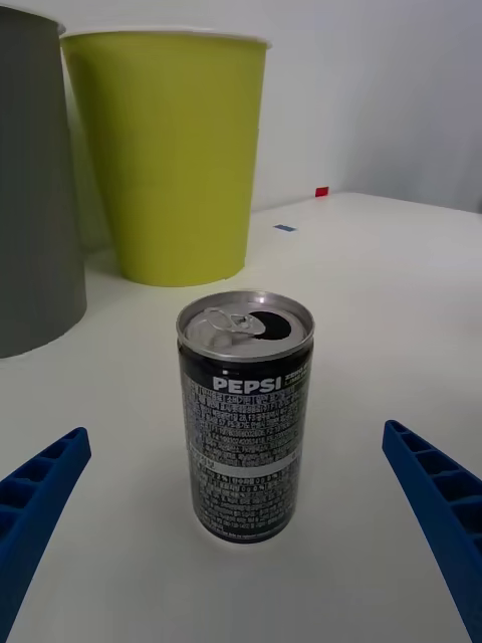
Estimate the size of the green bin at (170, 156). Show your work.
True size ~ 22.8 cm
Endpoints: (165, 32), (165, 286)
Size in pixels = 286 - 32 = 254 px
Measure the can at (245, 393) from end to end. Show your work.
True size ~ 11.2 cm
Endpoints: (245, 290), (245, 543)
Size in pixels = 543 - 290 = 253 px
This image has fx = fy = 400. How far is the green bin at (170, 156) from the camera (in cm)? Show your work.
Depth = focal length * true size / size in pixels = 400 * 22.8 / 254 = 35.9 cm
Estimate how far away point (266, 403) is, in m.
0.137
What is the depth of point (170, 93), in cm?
33.3
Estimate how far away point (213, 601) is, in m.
0.157
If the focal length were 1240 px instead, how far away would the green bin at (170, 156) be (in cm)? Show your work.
Depth = focal length * true size / size in pixels = 1240 * 22.8 / 254 = 111.3 cm
